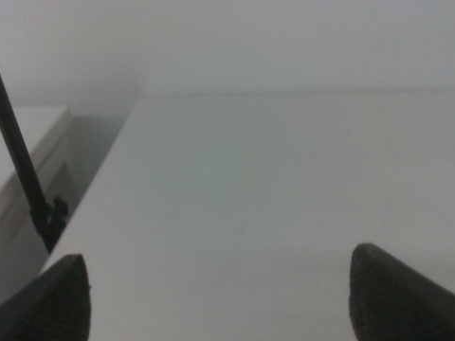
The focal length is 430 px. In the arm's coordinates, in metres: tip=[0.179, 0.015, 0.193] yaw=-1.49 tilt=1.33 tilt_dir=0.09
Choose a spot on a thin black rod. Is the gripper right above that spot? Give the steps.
Thin black rod: pixel (2, 123)
Spot straight below the gripper: below the image
Gap right in the image ≈ -0.228 m
Gap up in the image ≈ 0.327 m
Image right, in the arm's axes = (cos(yaw), sin(yaw)) = (cos(-1.49), sin(-1.49)) = (0.081, -0.997)
Image up, in the arm's axes = (-sin(yaw), cos(yaw)) = (0.997, 0.081)
Move = gap right * image right + gap up * image up = -0.228 * (0.081, -0.997) + 0.327 * (0.997, 0.081) = (0.308, 0.254) m
Goal = tip + move = (0.179, 0.015) + (0.308, 0.254) = (0.487, 0.269) m
Distance to move = sqrt(0.308^2 + 0.254^2) = 0.399 m
Lined up (within 0.02 m)? 0.399 >= 0.02, so no
